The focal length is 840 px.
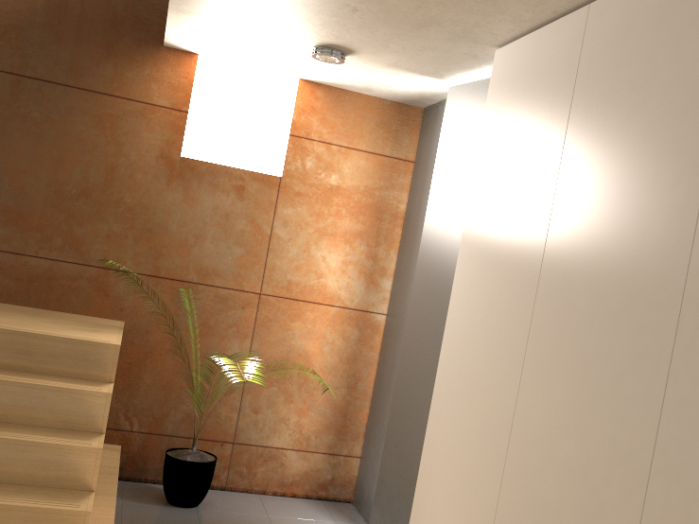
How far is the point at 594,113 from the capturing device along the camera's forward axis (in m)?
2.72

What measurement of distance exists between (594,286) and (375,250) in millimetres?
2771

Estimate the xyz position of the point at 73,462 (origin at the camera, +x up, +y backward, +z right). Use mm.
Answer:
(-812, -3403, -1115)

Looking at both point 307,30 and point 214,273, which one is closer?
point 307,30

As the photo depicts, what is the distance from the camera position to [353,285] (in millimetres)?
5201

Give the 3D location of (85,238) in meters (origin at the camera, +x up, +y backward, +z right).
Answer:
(0.13, -4.82, -1.50)

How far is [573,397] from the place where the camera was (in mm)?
2522

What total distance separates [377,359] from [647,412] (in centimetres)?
317

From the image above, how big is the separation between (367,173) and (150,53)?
1440 mm

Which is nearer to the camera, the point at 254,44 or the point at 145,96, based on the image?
the point at 254,44

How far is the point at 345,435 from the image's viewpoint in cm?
523

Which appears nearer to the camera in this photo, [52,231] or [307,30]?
[307,30]

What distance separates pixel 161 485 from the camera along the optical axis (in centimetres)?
495

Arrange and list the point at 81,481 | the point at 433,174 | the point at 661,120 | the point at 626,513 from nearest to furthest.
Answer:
the point at 626,513, the point at 661,120, the point at 81,481, the point at 433,174

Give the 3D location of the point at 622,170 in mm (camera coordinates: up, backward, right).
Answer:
(272, -2486, 816)

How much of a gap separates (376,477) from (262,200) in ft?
5.80

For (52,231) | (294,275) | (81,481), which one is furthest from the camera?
(294,275)

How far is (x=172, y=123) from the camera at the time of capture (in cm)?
491

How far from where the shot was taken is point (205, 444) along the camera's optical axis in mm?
5022

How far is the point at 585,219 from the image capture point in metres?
2.65

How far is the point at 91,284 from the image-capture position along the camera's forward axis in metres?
4.83

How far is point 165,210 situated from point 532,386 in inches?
111

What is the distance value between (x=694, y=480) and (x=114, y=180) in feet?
12.3
